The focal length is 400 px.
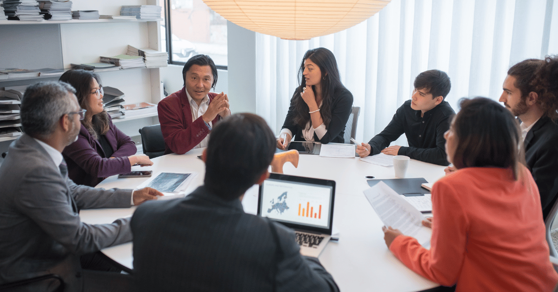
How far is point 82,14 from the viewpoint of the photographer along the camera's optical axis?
3340 mm

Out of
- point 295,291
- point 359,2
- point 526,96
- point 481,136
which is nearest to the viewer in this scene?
point 295,291

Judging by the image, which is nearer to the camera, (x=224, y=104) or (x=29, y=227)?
(x=29, y=227)

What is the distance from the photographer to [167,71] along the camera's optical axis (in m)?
4.75

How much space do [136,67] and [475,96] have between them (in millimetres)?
3260

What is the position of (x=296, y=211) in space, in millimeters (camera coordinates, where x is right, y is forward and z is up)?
(61, 1412, -229)

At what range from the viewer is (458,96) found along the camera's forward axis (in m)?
2.99

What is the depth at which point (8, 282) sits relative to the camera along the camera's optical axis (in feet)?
4.01

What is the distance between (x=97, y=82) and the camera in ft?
7.20

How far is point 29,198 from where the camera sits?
1246mm

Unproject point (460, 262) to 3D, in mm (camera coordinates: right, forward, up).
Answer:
(520, 1152, -333)

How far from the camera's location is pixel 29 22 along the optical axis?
119 inches

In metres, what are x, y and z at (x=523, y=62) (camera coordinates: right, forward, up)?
(1.19, 1.95, 0.41)

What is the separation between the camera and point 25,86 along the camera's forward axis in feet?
10.9

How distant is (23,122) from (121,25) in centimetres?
288

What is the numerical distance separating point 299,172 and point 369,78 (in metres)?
1.60

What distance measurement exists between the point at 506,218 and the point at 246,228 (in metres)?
0.78

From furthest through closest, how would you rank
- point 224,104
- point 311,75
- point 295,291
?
point 311,75
point 224,104
point 295,291

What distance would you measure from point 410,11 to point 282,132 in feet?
4.48

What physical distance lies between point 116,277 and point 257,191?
0.66m

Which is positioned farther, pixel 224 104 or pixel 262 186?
pixel 224 104

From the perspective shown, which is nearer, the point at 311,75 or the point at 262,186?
the point at 262,186

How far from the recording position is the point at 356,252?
1333mm
